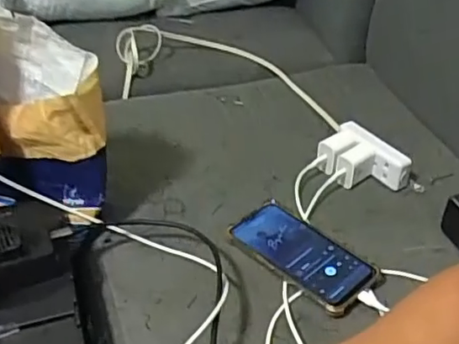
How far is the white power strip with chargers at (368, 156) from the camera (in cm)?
73.4
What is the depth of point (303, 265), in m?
0.620
